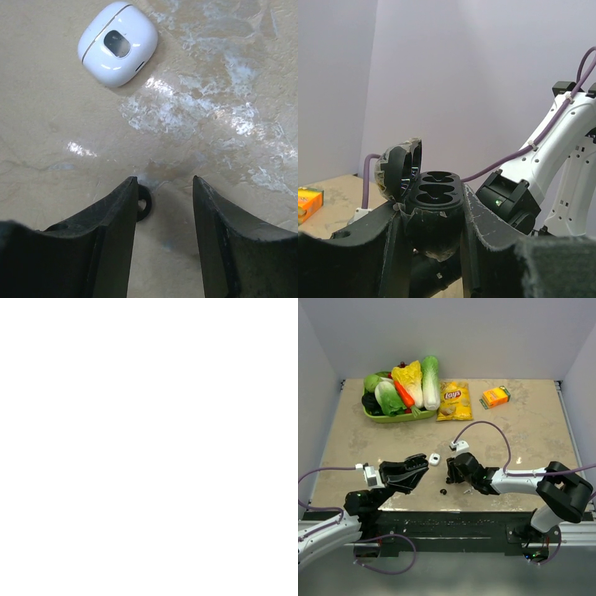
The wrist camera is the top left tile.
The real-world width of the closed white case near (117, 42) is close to 5 centimeters.
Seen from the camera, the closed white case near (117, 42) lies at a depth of 16 centimeters.
